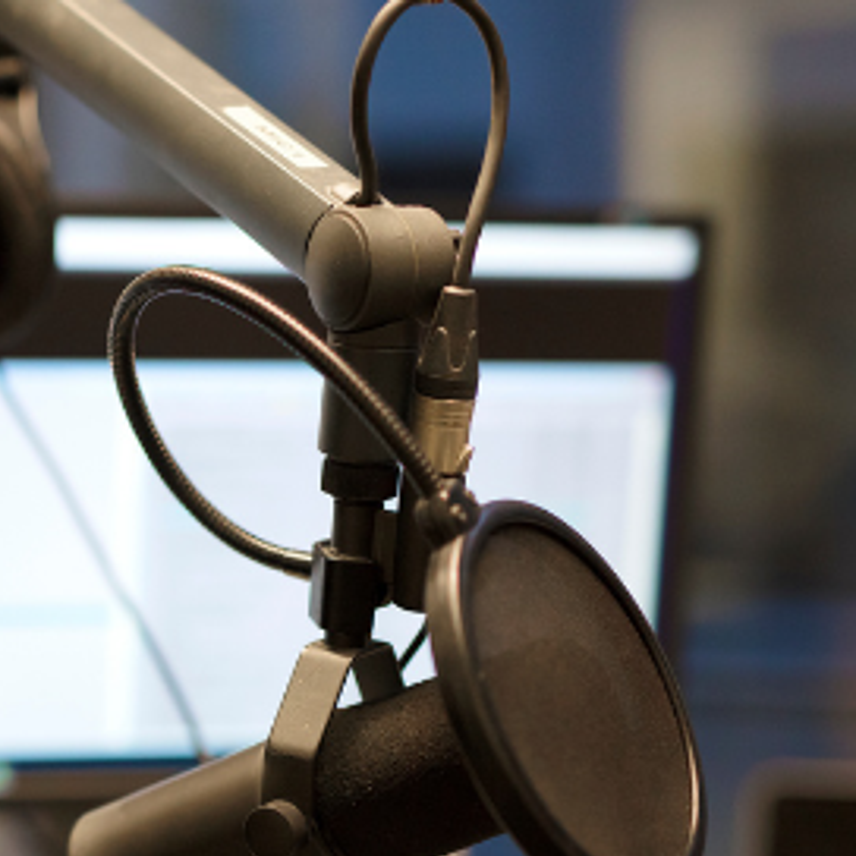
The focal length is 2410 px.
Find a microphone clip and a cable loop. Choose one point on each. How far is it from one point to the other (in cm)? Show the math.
Microphone clip: at (300, 756), depth ≈ 75.8 cm
Cable loop: at (297, 347), depth ≈ 73.7 cm
Gap in the image plane ≈ 12.7 cm
Depth gap = 75.8 - 73.7 = 2.1 cm
Straight-line distance = √(gap in the image plane² + depth gap²) = √(12.7² + 2.1²) = 12.9 cm
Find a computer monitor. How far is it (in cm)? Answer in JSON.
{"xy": [99, 530], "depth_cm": 138.4}
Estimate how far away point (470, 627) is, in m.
0.69
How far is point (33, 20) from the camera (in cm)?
87.6
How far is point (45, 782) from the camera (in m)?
1.39
